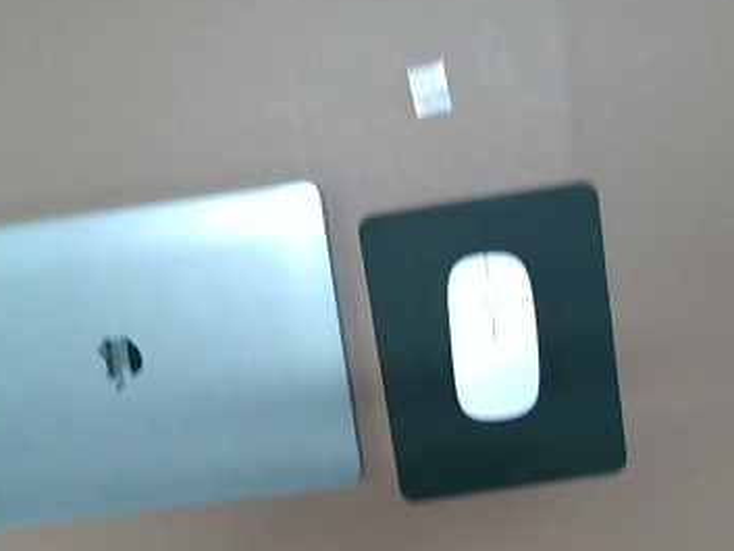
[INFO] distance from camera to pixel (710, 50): 53.3cm.
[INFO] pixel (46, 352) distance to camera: 55.5cm.
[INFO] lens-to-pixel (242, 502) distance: 57.0cm.
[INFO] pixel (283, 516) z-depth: 57.1cm.
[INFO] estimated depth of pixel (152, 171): 55.3cm.
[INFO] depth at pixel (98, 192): 55.6cm.
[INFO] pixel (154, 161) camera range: 55.2cm.
